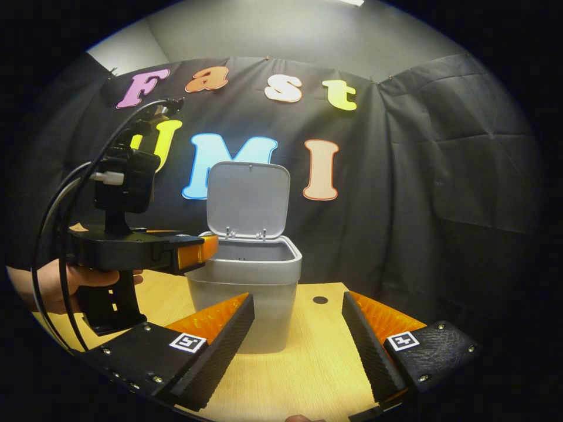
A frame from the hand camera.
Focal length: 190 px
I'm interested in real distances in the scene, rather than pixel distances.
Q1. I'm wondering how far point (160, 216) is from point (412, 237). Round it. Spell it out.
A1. One hundred six centimetres.

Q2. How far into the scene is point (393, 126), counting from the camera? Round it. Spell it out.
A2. Seventy-seven centimetres.

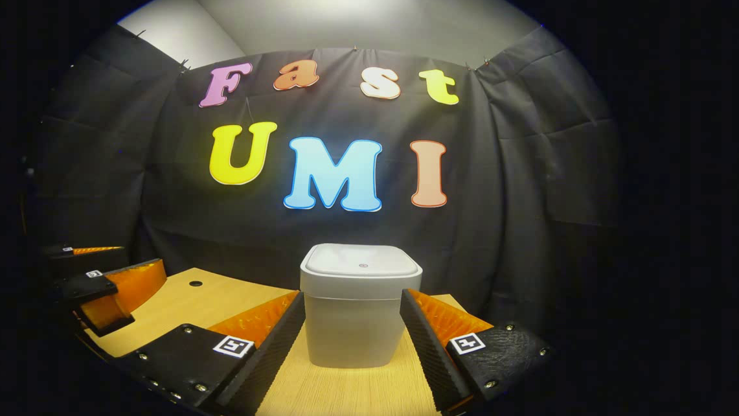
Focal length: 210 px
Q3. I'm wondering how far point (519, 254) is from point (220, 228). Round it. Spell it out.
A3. One hundred twenty centimetres.

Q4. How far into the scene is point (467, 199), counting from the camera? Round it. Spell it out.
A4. Seventy-nine centimetres.

